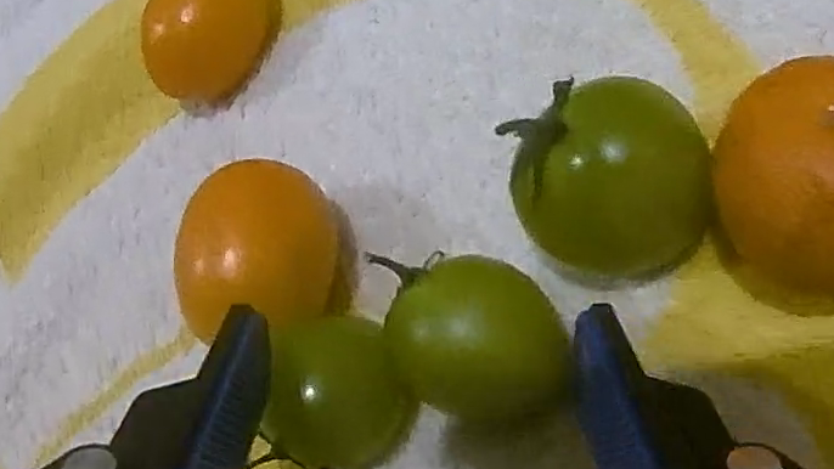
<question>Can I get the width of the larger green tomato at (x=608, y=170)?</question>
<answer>Around 0.03 meters</answer>
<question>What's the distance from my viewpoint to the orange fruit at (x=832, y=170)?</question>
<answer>Around 0.09 meters</answer>
